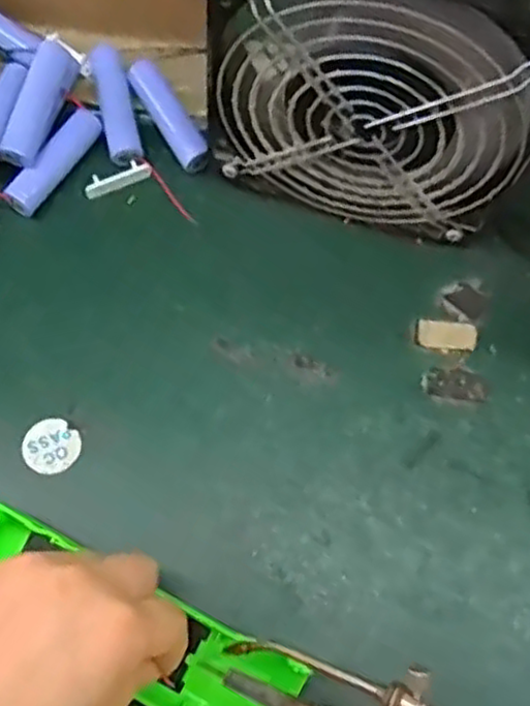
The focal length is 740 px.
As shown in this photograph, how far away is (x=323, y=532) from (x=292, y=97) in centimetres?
19.7

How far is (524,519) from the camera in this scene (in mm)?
354

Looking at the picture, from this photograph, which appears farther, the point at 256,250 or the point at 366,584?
the point at 256,250

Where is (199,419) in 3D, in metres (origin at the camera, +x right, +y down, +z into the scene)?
(-0.032, 0.032, 0.360)

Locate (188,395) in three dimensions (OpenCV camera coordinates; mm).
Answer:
(-38, 21, 365)

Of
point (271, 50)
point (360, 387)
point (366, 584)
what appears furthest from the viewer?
point (360, 387)

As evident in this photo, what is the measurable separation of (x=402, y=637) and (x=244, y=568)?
7.9cm

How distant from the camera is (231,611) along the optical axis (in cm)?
33.1

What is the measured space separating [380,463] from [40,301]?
19.4cm

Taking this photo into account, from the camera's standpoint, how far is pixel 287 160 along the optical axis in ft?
1.21

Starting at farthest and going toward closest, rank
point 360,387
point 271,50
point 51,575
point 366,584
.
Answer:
1. point 360,387
2. point 366,584
3. point 271,50
4. point 51,575

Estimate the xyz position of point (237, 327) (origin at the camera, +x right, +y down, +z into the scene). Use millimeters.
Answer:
(-15, -13, 382)

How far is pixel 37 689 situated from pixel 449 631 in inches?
7.52

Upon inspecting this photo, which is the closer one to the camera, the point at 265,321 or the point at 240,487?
the point at 240,487

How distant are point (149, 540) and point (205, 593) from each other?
35 millimetres

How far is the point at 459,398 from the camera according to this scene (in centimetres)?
37.1

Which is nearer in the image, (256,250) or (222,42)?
(222,42)

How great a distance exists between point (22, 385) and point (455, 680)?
24.9 cm

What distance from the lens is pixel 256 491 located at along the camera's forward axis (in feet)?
1.14

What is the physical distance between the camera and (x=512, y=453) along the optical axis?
0.36 meters

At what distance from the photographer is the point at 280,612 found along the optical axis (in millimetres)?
332

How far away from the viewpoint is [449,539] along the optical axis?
0.35 metres

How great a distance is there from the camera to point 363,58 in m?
0.31
